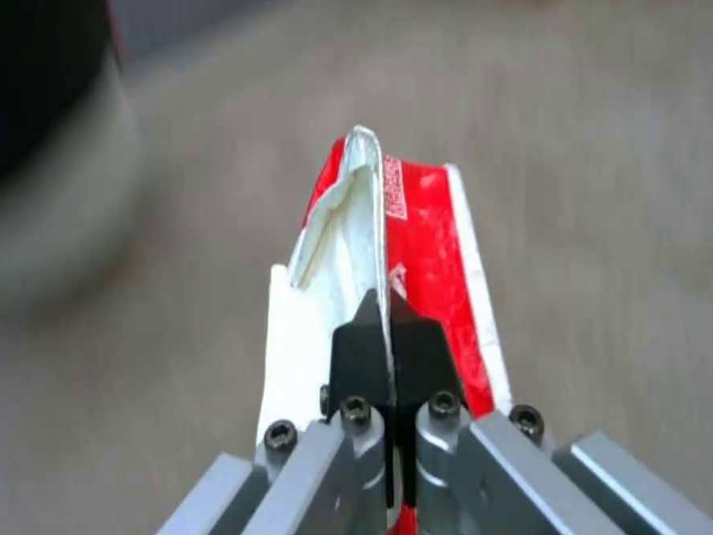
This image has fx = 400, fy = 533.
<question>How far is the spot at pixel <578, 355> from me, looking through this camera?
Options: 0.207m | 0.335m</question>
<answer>0.335m</answer>
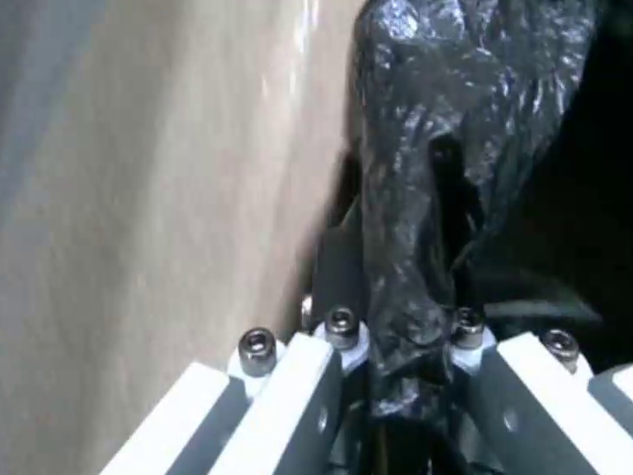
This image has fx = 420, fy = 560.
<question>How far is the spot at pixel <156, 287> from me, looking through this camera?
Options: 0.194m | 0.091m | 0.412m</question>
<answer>0.412m</answer>
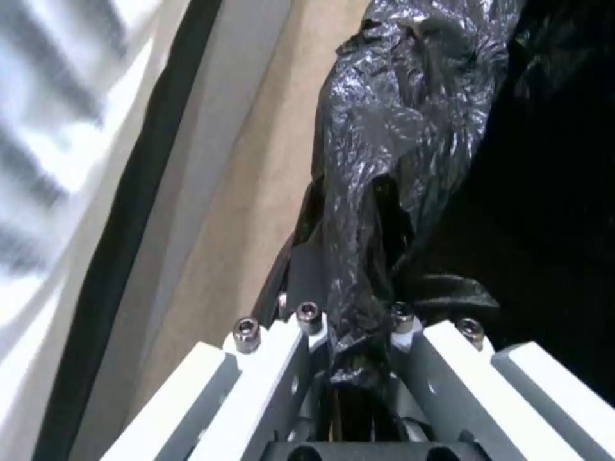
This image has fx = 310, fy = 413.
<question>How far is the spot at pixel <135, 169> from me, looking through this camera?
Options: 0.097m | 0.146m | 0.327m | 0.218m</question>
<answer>0.327m</answer>
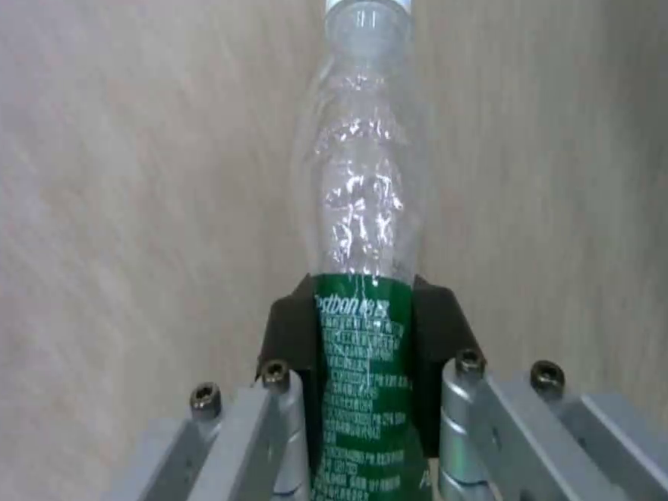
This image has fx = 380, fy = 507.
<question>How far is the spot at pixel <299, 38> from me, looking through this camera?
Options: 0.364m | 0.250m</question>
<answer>0.250m</answer>
